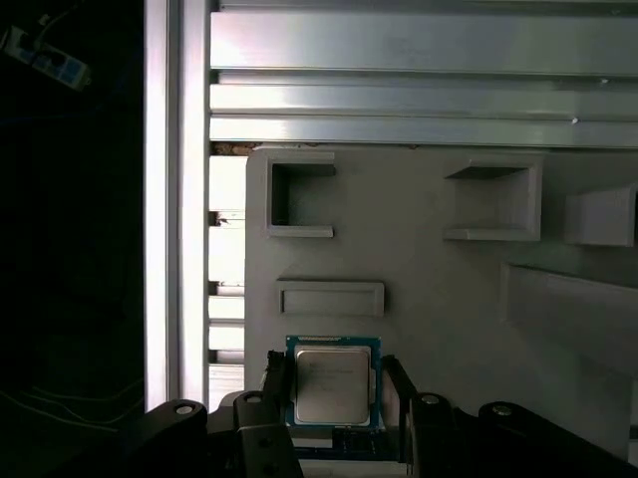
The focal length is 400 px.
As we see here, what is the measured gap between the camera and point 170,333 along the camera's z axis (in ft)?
0.746

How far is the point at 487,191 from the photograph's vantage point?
212mm

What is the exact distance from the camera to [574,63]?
0.217 metres

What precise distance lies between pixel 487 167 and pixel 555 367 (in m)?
0.124

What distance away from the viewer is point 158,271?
0.737 ft

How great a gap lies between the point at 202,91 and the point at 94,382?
3.711 ft

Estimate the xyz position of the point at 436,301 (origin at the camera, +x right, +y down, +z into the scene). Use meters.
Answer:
(0.065, 0.030, 0.217)

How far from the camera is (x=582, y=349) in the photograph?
0.494ft

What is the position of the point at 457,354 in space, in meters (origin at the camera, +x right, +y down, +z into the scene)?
(0.078, 0.060, 0.218)

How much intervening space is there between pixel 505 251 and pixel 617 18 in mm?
142

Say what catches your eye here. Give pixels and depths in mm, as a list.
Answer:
- ribbed aluminium table [399,101]: 220 mm
- cpu [332,383]: 154 mm
- grey moulded fixture [420,290]: 216 mm

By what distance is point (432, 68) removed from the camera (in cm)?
21.9

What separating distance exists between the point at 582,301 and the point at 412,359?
0.094 m

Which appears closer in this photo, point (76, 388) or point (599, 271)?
point (599, 271)

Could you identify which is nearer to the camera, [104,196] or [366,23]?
[366,23]

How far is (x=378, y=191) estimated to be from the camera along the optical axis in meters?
0.215

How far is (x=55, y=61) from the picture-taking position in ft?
3.396
